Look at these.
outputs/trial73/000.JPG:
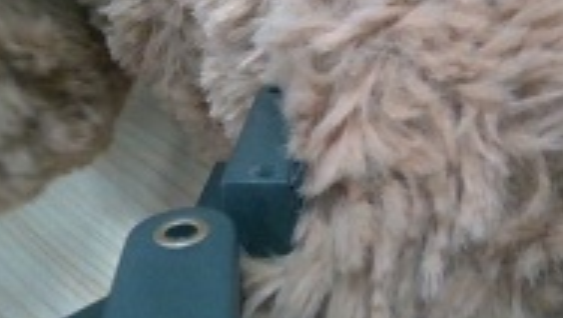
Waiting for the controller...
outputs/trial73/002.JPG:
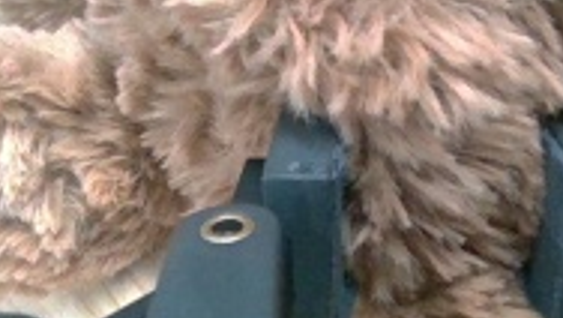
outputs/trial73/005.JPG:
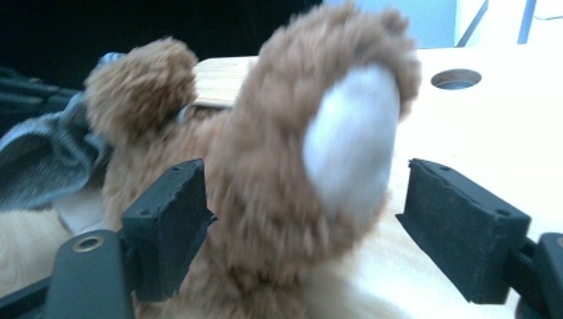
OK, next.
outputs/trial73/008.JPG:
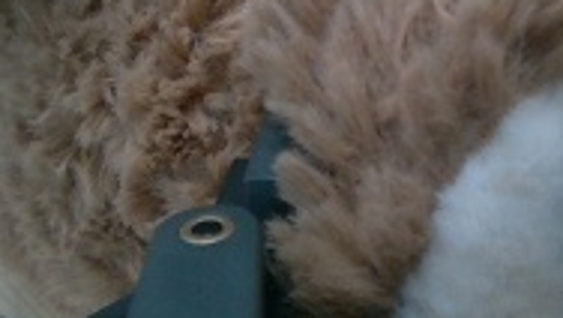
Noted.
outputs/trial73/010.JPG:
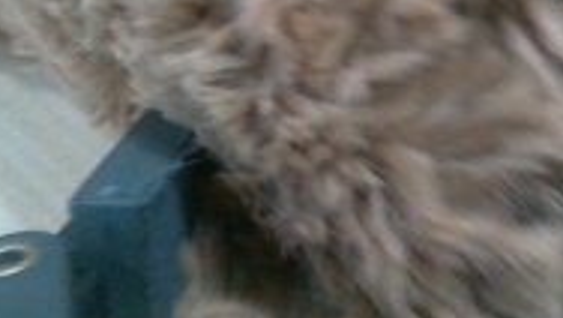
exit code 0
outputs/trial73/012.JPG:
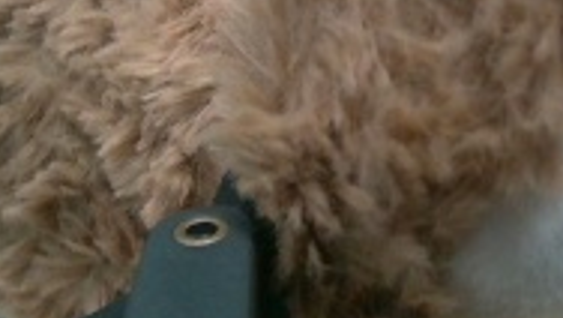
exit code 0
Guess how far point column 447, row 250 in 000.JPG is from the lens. 7.0 cm
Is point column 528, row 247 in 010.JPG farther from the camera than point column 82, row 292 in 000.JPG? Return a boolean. False
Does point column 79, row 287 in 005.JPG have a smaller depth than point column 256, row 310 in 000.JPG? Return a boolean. True
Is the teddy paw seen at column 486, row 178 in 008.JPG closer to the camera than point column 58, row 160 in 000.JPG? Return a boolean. True
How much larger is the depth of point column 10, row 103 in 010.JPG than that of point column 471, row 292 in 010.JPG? 12.6 cm
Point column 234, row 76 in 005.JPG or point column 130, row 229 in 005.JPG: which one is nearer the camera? Point column 130, row 229 in 005.JPG
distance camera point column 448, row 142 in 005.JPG 25.5 cm
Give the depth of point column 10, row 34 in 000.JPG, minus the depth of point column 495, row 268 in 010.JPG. 7.3 cm
